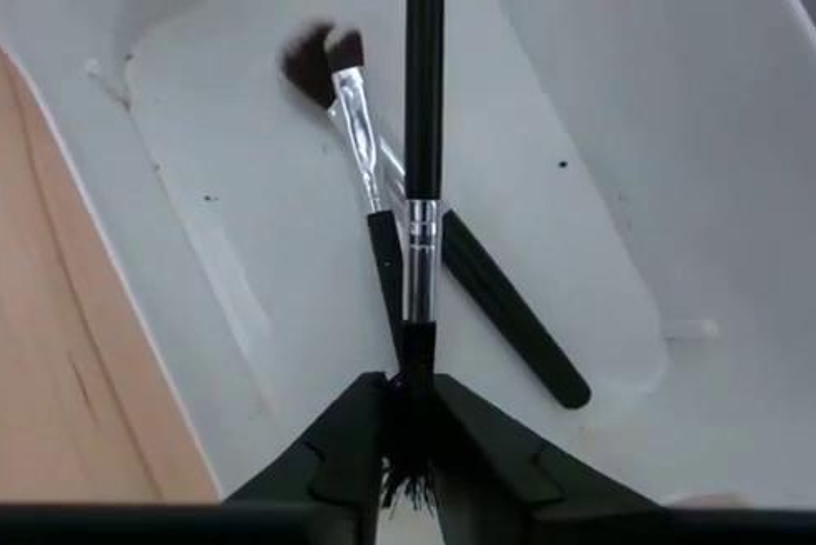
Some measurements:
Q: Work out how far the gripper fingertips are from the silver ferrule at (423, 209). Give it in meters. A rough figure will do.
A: 0.04 m
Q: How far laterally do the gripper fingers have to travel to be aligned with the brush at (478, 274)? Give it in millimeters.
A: Right: 27 mm
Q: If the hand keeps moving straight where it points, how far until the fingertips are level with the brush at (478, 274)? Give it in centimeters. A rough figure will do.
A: 6 cm
